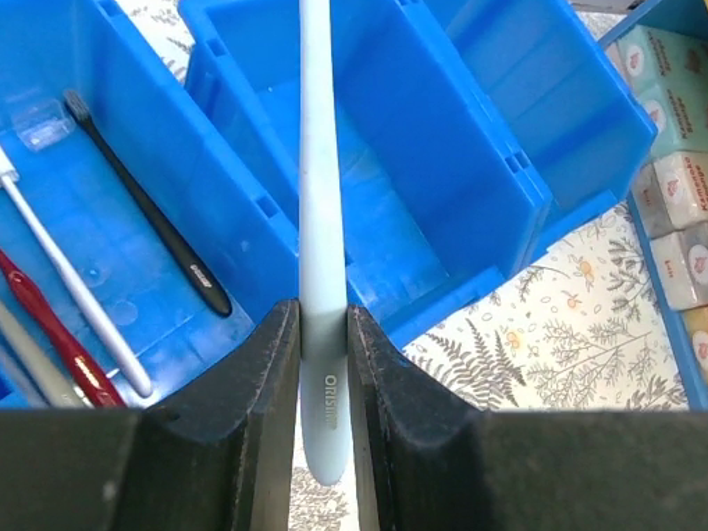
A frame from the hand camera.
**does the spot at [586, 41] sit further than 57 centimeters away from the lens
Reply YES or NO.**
NO

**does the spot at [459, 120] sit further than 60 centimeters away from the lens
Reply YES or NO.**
NO

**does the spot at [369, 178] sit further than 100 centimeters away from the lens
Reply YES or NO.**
NO

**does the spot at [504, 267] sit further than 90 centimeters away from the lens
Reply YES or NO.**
NO

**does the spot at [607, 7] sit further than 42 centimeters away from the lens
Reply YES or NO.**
YES

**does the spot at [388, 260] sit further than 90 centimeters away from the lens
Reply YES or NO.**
NO

